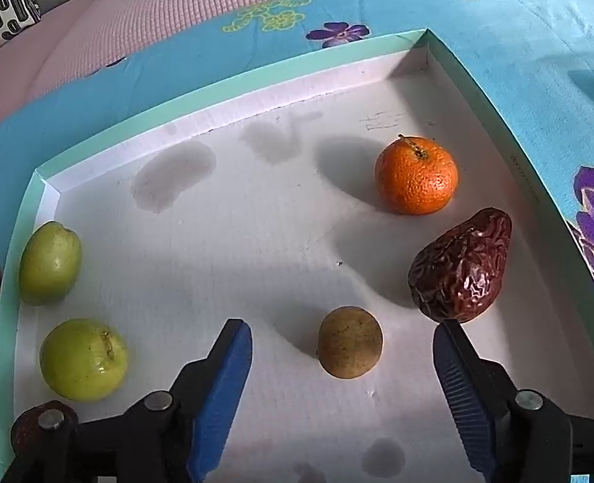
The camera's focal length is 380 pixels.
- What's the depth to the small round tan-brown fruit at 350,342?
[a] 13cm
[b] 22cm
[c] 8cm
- a
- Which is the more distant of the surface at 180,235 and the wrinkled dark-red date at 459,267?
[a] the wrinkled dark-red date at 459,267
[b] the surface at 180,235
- b
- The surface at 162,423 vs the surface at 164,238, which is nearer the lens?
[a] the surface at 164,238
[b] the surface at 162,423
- b
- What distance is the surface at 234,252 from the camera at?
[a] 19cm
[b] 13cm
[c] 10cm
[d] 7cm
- a
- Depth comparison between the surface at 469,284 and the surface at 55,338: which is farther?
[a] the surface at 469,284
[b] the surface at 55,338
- b
